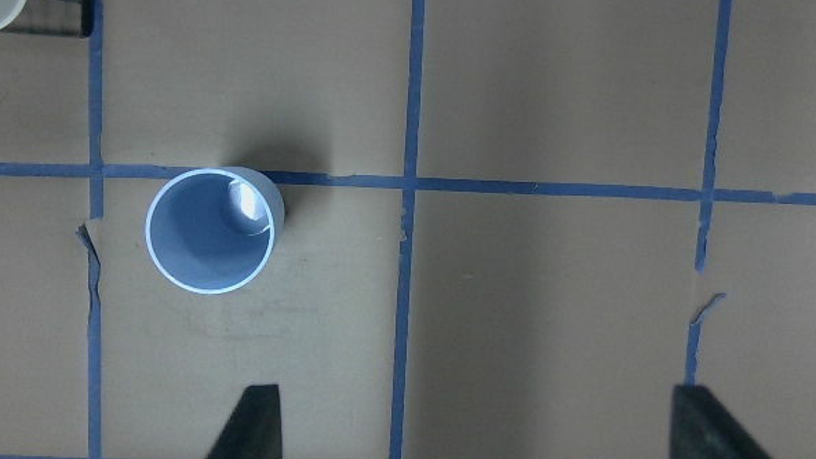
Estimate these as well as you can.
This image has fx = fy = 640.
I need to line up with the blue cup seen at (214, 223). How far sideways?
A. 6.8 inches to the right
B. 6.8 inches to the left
B.
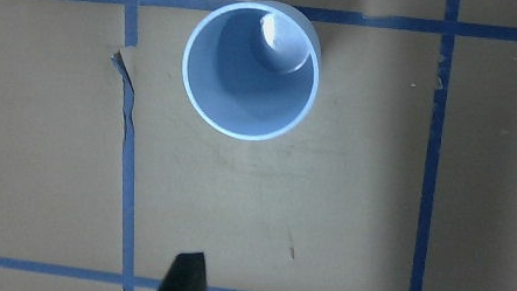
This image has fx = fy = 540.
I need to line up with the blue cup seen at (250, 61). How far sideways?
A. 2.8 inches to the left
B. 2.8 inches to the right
A.
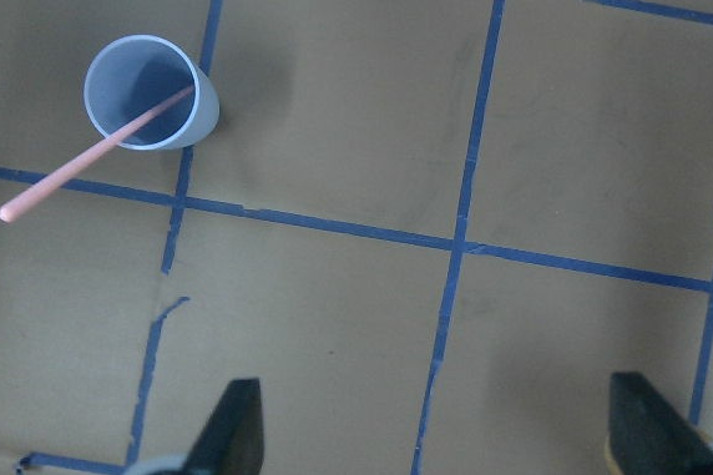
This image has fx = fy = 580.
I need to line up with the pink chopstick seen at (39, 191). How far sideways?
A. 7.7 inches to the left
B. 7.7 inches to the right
A.
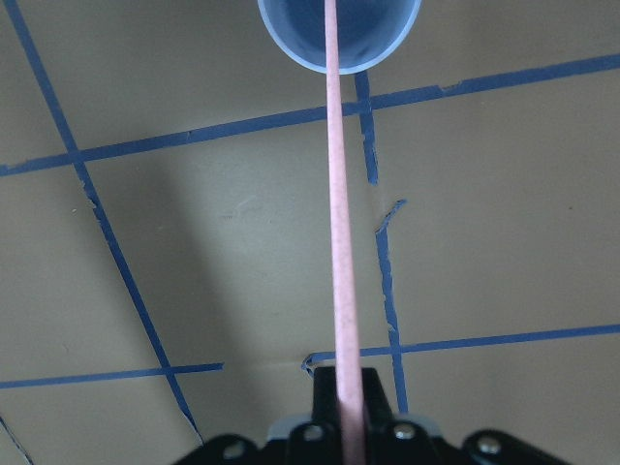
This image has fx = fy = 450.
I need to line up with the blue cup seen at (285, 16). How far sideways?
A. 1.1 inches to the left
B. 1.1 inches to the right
A.
